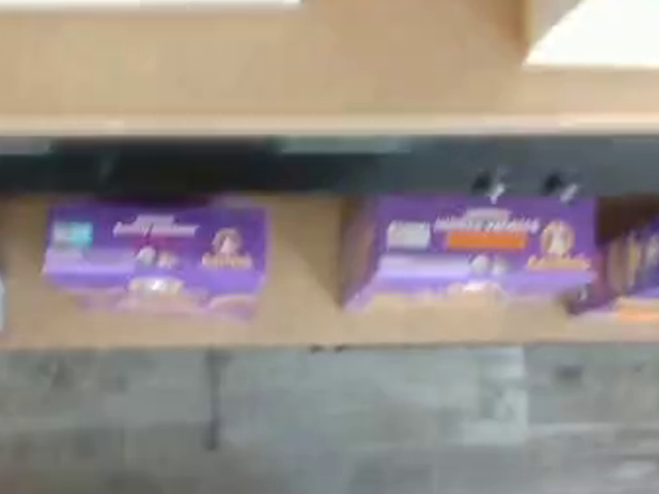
farther object (point (x=6, y=310) | point (x=267, y=181)) = Point (x=6, y=310)
point (x=47, y=477) distance from lens = 96.5 cm
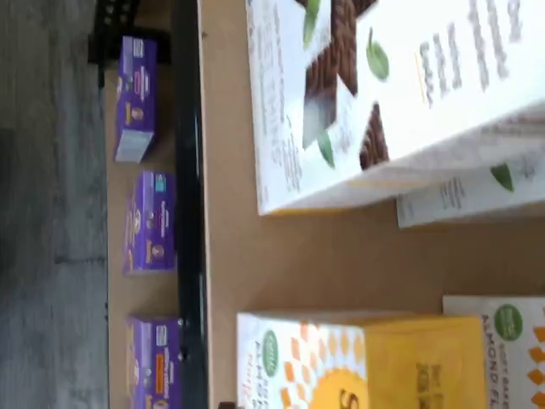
farther object (point (x=171, y=95) | point (x=376, y=275)) = Point (x=171, y=95)
point (x=8, y=118) distance from lens = 91.9 cm
